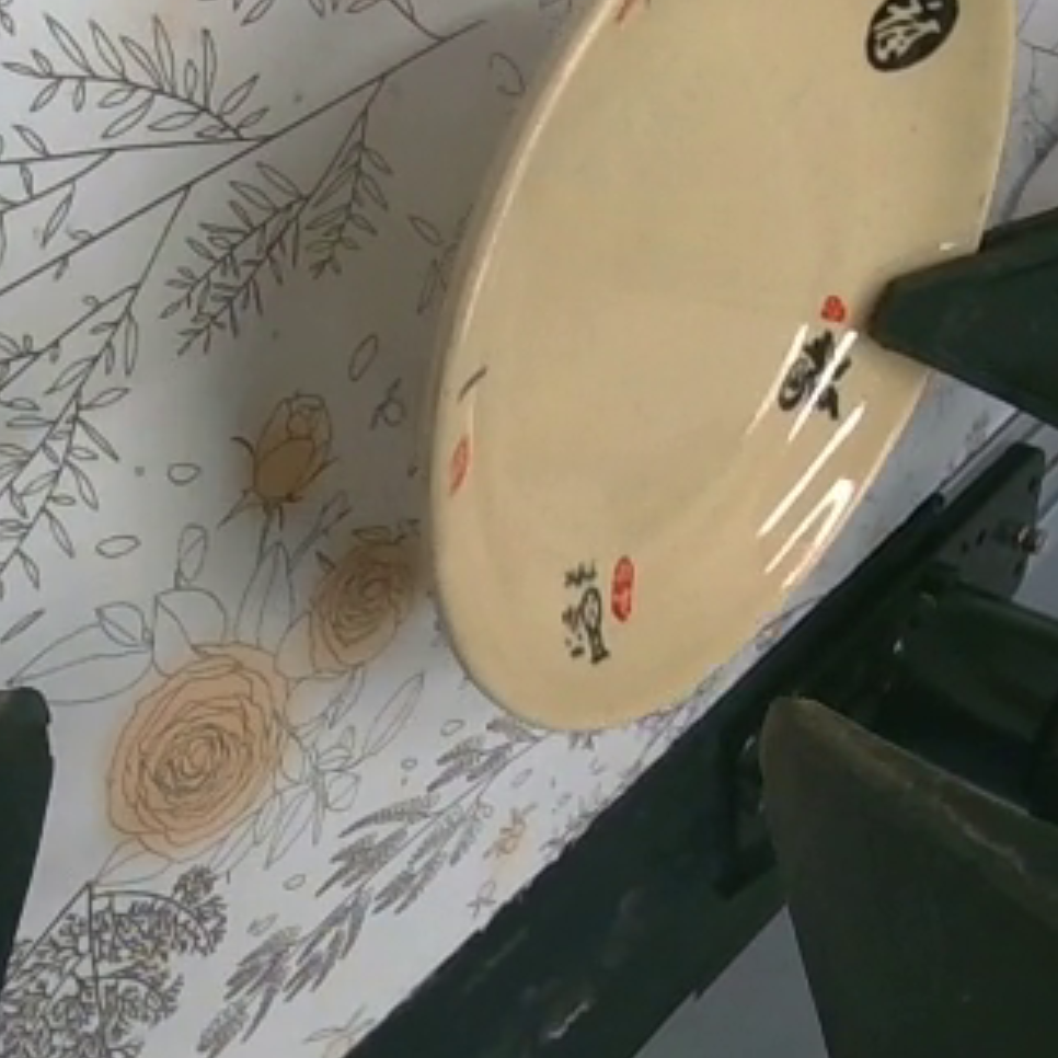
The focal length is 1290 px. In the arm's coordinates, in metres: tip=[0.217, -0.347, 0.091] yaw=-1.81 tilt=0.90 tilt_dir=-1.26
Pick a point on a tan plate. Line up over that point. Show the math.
Tan plate: pixel (757, 133)
Spot straight below the gripper: (62, 546)
Gap right in the picture ≈ 0.118 m
Gap up in the picture ≈ 0.052 m
Picture right, in the arm's axes = (cos(yaw), sin(yaw)) = (cos(-1.81), sin(-1.81)) = (-0.237, -0.972)
Picture up, in the arm's axes = (-sin(yaw), cos(yaw)) = (0.972, -0.237)
Move = gap right · picture right + gap up · picture up = 0.118 · (-0.237, -0.972) + 0.052 · (0.972, -0.237) = (0.023, -0.127) m
Target = tip + move = (0.217, -0.347) + (0.023, -0.127) = (0.240, -0.474) m
Distance to move = √(0.023² + (-0.127)²) = 0.129 m
Lined up before the move (within 0.02 m)? 0.129 ≥ 0.02, so no
